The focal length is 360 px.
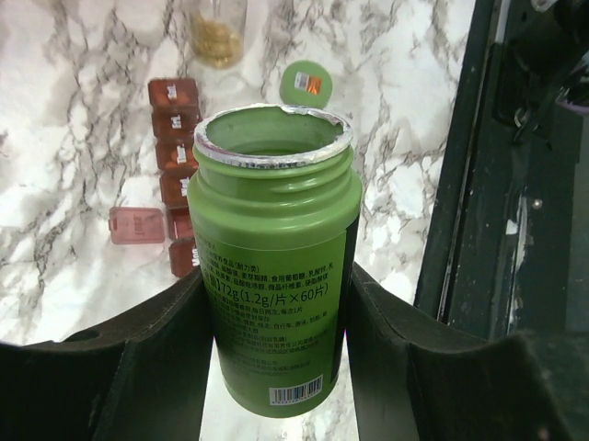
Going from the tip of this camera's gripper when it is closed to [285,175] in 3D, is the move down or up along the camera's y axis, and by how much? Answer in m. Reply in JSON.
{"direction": "up", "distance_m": 0.029}

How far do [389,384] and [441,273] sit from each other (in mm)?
299

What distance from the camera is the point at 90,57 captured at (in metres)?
0.321

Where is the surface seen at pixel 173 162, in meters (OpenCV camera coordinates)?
(-0.100, -0.051, 0.290)

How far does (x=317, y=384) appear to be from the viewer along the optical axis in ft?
0.405

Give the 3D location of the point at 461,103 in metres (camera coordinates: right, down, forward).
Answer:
(0.183, -0.136, 0.399)

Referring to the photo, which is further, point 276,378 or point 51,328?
point 51,328

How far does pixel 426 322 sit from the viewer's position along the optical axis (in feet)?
0.278

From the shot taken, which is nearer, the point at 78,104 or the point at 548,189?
the point at 78,104

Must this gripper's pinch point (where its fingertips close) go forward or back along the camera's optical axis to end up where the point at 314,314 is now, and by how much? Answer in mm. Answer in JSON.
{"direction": "back", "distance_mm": 46}

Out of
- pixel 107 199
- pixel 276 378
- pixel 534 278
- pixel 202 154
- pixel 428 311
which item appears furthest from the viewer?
pixel 534 278

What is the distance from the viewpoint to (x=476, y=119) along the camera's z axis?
0.400 m

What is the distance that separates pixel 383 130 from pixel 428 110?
6.2 centimetres

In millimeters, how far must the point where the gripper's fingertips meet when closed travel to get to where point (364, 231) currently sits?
199

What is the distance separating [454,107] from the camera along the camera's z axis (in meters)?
0.394

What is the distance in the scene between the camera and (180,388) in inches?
3.81

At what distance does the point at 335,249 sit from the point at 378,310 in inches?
0.76

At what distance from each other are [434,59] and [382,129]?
0.120 meters

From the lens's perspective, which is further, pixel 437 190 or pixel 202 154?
pixel 437 190

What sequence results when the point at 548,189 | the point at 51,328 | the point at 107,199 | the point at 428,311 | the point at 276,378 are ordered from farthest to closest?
1. the point at 548,189
2. the point at 428,311
3. the point at 107,199
4. the point at 51,328
5. the point at 276,378

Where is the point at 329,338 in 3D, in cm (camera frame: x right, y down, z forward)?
(1.1, 3.6, 11.5)

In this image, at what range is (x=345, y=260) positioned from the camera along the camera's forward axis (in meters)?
0.103

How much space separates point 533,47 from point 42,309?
539mm

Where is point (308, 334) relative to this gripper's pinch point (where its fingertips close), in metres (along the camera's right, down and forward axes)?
(0.010, 0.014, -0.042)

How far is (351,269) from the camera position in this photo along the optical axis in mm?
113

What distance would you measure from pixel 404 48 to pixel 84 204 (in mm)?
361

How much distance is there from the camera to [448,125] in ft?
1.269
